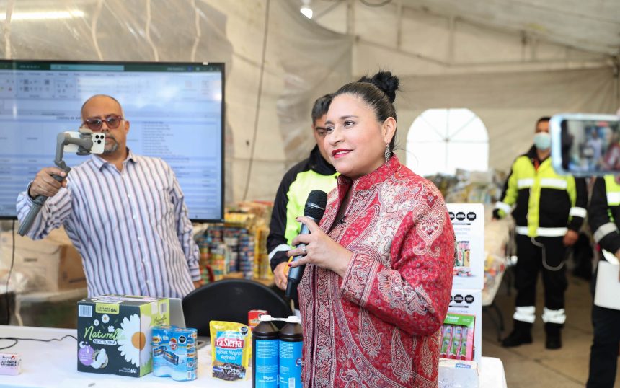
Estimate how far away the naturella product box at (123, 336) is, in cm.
184.3
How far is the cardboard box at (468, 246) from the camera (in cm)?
195.2
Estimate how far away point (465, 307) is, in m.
1.90
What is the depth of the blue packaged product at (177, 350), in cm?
182.4
